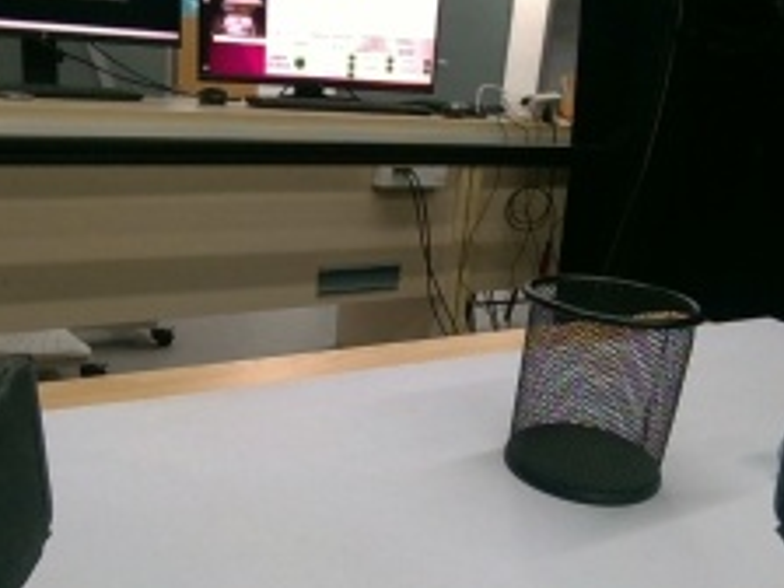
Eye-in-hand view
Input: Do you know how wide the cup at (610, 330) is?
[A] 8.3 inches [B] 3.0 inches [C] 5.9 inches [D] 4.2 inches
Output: B
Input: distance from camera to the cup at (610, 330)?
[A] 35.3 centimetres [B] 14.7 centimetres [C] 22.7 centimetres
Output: A
